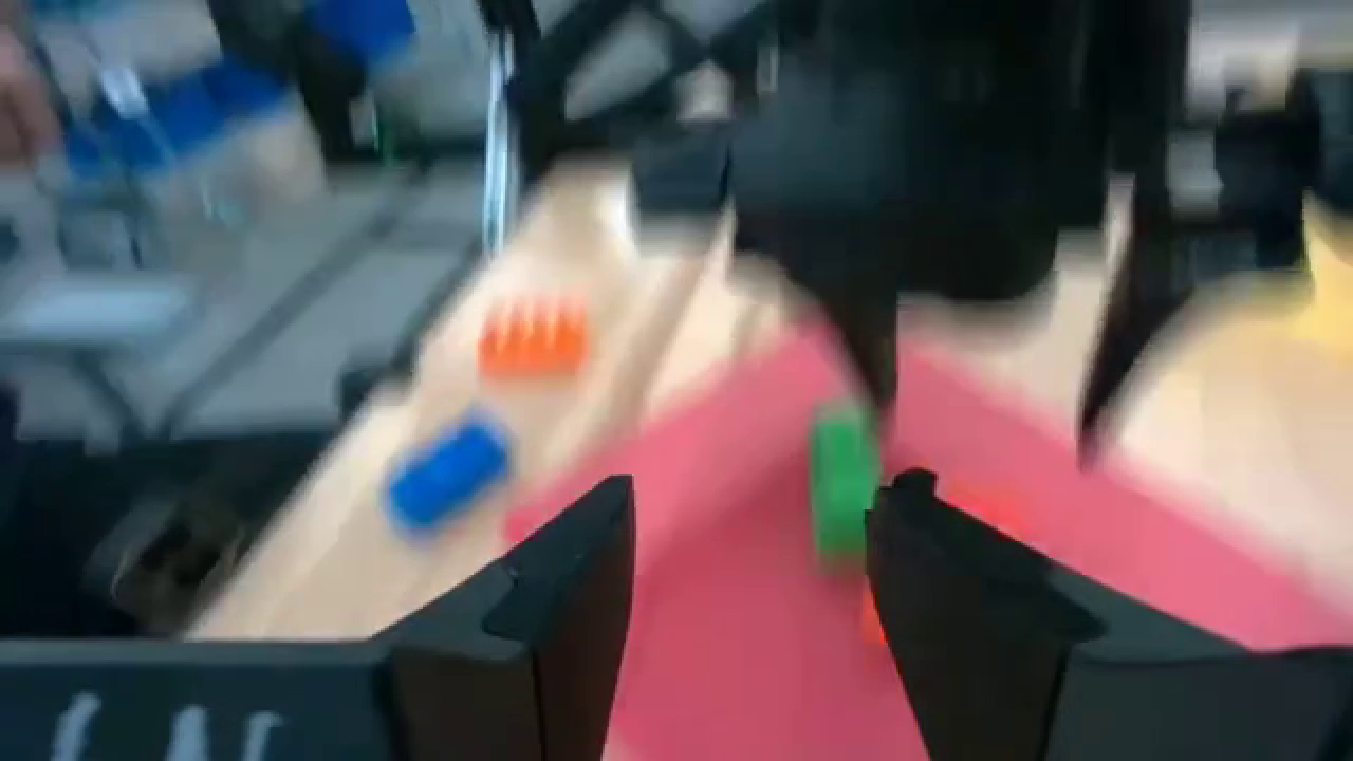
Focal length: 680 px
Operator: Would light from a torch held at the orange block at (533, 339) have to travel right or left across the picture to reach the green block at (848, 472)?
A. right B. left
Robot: A.
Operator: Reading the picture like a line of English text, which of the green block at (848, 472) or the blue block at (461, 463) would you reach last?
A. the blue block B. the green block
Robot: B.
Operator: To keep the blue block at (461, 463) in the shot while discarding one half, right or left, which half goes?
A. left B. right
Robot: B.
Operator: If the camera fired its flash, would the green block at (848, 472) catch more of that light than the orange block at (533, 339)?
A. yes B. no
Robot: A.
